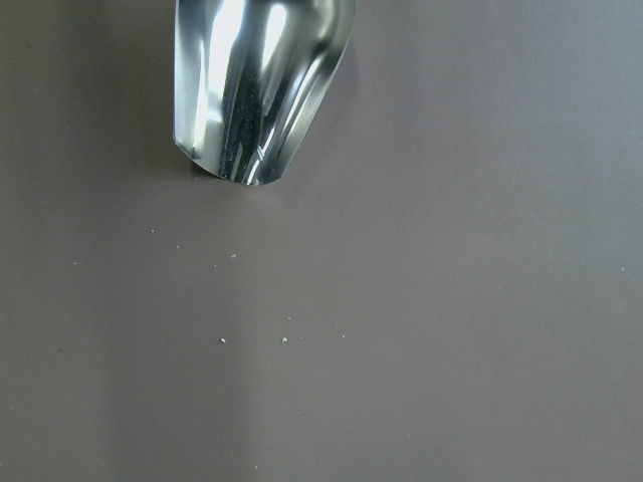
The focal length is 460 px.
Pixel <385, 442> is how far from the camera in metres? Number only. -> 0.305
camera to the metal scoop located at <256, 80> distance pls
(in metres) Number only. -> 0.270
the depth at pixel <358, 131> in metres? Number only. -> 0.291
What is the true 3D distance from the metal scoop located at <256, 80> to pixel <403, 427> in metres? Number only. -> 0.236
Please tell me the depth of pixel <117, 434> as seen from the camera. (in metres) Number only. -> 0.305
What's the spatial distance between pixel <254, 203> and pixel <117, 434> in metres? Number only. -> 0.177
